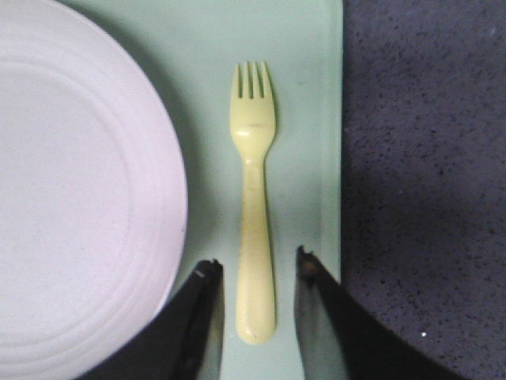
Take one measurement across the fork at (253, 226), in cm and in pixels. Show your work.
Physical span ≈ 15.6 cm
Endpoints: (253, 62), (253, 343)
Apparent span = 343 - 62 = 281 px
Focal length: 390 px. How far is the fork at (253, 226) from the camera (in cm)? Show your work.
Depth = focal length · physical span / apparent span = 390 · 15.6 / 281 = 21.7 cm
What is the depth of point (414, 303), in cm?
21.6
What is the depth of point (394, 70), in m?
0.222
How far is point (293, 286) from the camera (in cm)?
21.8
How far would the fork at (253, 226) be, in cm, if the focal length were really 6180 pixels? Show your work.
Depth = focal length · physical span / apparent span = 6180 · 15.6 / 281 = 343.1 cm
